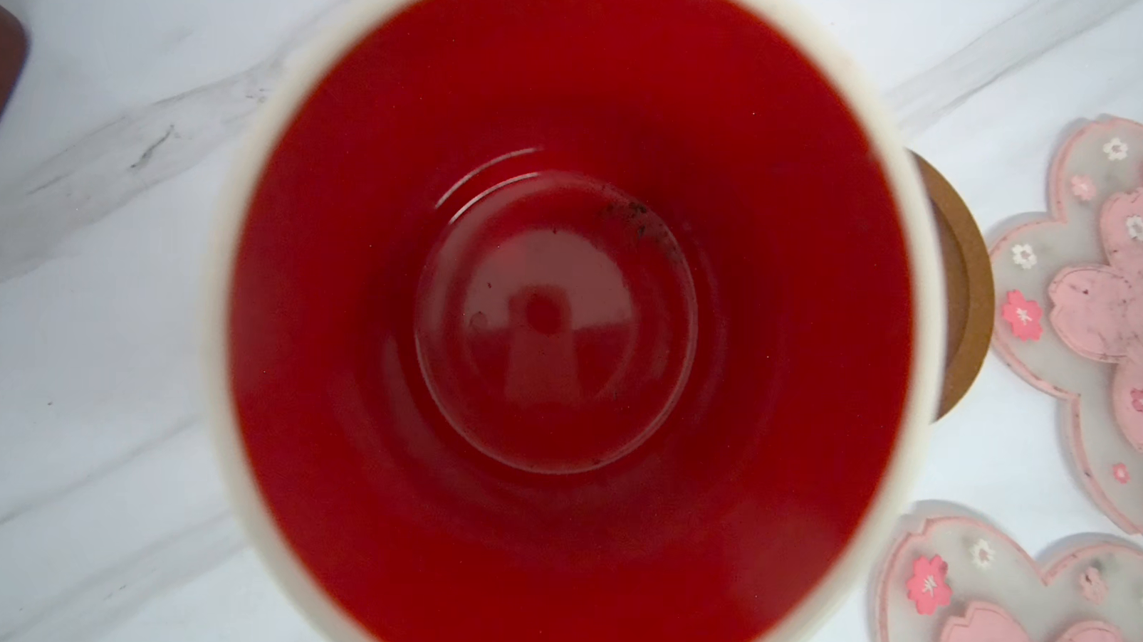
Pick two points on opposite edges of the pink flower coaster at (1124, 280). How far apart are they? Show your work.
Actual span ≈ 15.4 cm
Opposite edges: (1123, 119), (1123, 529)
Apparent span = 529 - 119 = 410 px
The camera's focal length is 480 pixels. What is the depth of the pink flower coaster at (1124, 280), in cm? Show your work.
Distance from the camera = focal length × actual span / apparent span = 480 × 15.4 / 410 = 18.0 cm
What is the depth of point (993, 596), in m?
0.168
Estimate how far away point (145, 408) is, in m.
0.162
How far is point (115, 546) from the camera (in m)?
0.155
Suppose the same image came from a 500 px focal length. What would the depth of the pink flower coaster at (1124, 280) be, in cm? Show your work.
Distance from the camera = focal length × actual span / apparent span = 500 × 15.4 / 410 = 18.8 cm
